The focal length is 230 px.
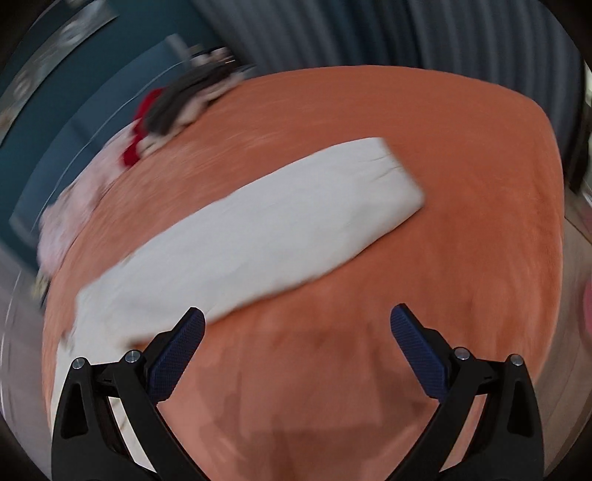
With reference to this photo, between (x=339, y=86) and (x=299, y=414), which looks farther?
(x=339, y=86)

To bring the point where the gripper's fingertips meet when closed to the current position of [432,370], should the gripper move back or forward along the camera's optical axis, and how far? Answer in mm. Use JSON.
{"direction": "back", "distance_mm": 64}

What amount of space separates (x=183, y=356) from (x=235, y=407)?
10.8 cm

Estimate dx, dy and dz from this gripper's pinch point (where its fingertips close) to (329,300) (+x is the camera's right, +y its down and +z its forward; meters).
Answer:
(0.026, 0.012, 0.049)

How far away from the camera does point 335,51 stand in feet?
2.935

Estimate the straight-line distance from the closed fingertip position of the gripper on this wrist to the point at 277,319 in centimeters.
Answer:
6.6

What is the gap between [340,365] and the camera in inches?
5.76

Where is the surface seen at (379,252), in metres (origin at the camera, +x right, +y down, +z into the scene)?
(0.072, 0.010, 0.186)

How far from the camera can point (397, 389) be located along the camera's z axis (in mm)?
121

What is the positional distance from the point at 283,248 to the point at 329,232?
45 millimetres

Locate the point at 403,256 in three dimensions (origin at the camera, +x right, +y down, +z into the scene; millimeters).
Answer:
(90, 13, 176)

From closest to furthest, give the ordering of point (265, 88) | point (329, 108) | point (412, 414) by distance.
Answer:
1. point (412, 414)
2. point (329, 108)
3. point (265, 88)

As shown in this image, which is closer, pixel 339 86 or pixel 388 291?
pixel 388 291

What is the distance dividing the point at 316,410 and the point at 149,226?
0.439 m

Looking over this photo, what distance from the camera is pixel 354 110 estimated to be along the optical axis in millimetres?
341

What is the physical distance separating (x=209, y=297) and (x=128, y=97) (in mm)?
1737

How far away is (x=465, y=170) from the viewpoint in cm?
19.2

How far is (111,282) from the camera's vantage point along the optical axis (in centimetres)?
30.1

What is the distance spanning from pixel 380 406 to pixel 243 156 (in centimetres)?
40.6

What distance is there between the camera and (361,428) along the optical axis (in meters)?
0.113

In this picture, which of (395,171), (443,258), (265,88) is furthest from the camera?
(265,88)

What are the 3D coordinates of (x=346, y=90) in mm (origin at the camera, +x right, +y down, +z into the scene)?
(109, -322, 406)

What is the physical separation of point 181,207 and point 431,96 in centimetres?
50.1

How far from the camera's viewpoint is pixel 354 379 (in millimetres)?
137

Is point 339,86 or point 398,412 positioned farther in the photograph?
point 339,86

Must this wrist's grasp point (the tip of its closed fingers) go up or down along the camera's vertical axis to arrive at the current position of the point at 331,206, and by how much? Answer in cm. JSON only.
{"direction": "up", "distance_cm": 6.9}

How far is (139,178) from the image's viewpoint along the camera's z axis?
66.8 cm
